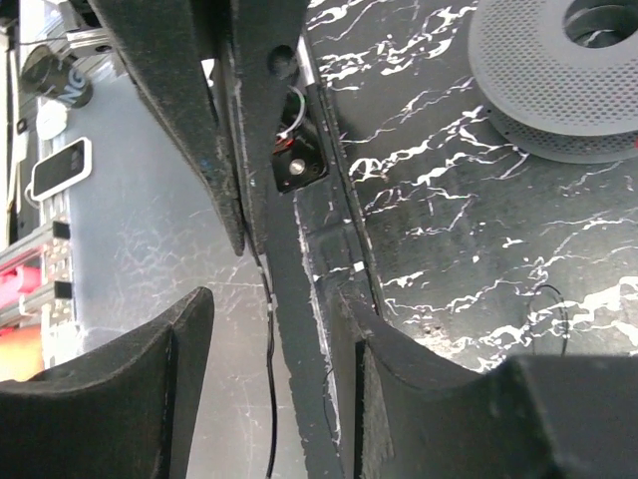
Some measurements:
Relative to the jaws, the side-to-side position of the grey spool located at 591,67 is 0.243 meters right.
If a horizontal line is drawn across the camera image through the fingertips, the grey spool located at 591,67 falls above it.
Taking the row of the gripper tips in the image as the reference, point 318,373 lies below it.
